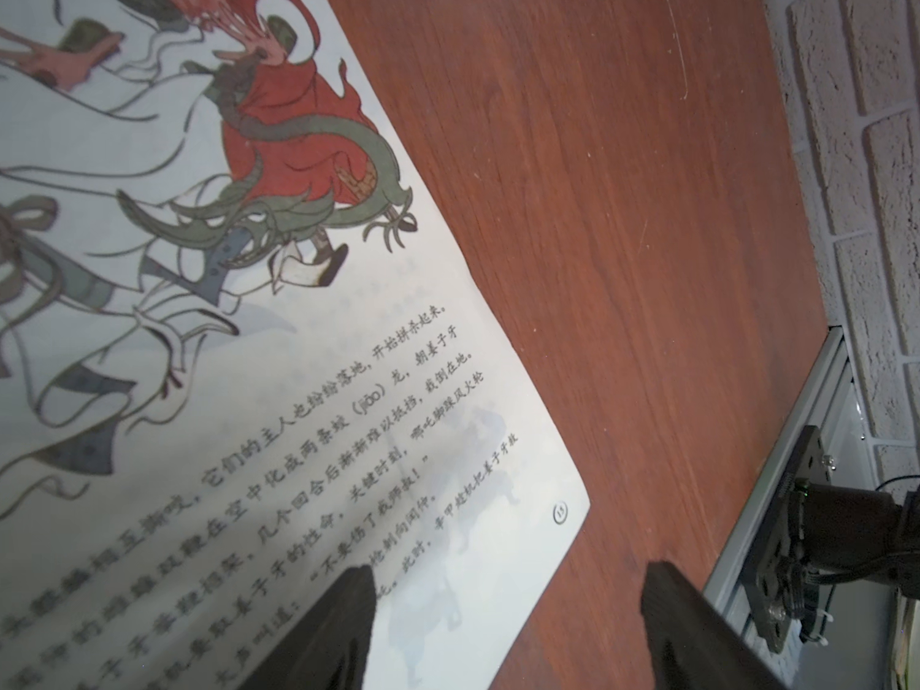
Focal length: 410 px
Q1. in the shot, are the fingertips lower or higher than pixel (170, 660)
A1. In the shot, the fingertips appear higher than pixel (170, 660).

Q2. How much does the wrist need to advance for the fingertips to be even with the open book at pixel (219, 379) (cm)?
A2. Something like 2.3 cm.

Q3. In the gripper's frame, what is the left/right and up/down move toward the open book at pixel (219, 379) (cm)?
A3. Go 7.2 cm to the left and 3.4 cm up.

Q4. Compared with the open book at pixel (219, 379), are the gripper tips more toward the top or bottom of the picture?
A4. The gripper tips are closer to the bottom edge than the open book at pixel (219, 379).

